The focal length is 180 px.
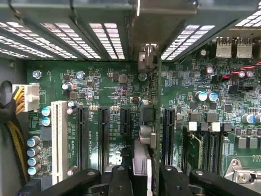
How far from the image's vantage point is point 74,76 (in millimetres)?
168

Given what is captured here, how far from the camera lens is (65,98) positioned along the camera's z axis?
0.168m

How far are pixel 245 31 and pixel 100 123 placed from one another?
0.143m

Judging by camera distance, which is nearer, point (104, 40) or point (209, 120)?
point (104, 40)

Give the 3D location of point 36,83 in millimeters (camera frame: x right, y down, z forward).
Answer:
(-90, -13, 168)

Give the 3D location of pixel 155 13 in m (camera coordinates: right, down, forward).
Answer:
(0.009, -0.030, 0.062)

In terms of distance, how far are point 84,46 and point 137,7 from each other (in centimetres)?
6.2

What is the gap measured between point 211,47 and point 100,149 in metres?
0.138

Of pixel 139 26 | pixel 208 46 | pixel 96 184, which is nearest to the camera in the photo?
pixel 139 26

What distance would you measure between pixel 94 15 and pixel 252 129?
0.177m

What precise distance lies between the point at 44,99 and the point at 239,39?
0.183 m

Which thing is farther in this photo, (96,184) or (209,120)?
(209,120)

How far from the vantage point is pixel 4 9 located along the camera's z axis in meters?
0.061

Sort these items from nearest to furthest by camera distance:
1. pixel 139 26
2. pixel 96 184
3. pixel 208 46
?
pixel 139 26, pixel 96 184, pixel 208 46

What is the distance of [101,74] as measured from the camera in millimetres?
167

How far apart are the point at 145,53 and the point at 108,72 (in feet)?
0.182

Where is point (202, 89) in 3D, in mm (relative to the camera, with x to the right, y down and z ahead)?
(68, -8, 167)

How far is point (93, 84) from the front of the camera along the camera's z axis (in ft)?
0.550

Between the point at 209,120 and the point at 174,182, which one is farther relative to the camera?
the point at 209,120

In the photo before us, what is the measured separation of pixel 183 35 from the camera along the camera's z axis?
8.7cm

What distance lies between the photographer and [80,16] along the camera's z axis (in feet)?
0.216

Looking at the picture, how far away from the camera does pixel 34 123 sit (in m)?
0.169

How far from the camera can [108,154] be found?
17.0cm
